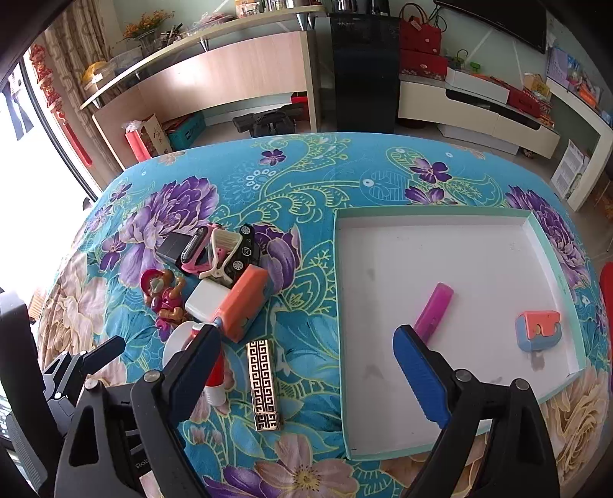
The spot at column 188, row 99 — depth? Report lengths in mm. 1117 mm.
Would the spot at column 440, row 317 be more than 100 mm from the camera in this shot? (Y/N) Y.
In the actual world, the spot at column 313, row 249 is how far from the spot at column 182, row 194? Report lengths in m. Looks like 0.250 m.
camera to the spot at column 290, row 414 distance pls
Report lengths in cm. Roughly 16.6 cm from the viewpoint.
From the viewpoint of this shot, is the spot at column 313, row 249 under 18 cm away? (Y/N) N.
